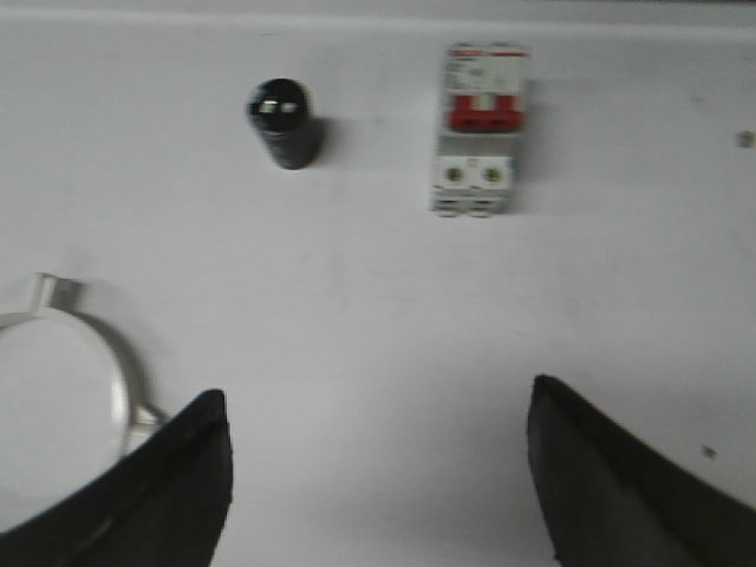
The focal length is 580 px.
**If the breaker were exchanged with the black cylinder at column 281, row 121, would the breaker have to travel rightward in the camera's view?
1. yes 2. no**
2

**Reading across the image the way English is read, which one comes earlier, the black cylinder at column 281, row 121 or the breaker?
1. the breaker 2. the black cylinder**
2

